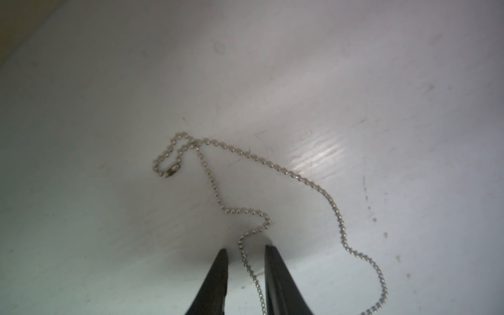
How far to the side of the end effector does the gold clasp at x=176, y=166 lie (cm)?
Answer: left by 3.3 cm
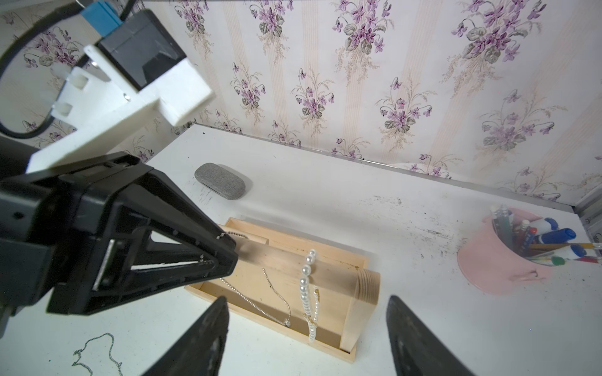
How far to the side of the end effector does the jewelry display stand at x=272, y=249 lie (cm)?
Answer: left by 2.7 cm
